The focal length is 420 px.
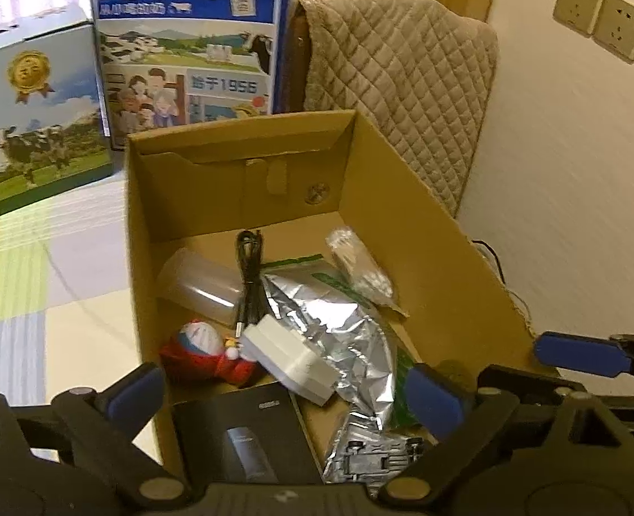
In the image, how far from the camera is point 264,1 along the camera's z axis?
358 millimetres

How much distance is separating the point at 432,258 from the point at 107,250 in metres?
0.309

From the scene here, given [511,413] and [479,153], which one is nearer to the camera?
[511,413]

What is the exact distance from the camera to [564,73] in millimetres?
570

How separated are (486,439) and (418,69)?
2.163ft

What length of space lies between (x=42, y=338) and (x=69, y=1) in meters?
1.151

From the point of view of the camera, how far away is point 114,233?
1.328 ft

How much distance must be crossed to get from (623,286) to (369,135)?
1.762 feet

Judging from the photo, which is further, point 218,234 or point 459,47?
point 459,47

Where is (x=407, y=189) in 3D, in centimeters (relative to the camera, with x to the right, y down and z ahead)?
(7.3, -5.5, 32.8)

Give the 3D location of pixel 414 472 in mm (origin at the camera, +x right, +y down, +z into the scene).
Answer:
(17, 37, 64)

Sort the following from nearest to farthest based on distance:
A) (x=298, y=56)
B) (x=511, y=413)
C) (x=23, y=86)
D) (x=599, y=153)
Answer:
(x=511, y=413)
(x=23, y=86)
(x=298, y=56)
(x=599, y=153)

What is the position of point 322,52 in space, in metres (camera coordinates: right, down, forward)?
(0.011, -0.274, 0.517)

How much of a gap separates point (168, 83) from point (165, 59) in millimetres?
30

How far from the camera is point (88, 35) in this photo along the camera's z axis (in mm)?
330

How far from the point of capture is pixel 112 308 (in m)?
0.344

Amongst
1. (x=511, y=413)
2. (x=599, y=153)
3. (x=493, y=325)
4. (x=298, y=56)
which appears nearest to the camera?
(x=511, y=413)

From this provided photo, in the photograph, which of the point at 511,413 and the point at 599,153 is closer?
the point at 511,413

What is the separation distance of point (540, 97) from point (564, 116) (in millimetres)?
59

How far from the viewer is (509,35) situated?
2.099 feet

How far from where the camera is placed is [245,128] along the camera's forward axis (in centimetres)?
34.4

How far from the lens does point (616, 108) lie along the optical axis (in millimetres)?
504

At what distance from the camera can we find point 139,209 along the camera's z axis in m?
0.327
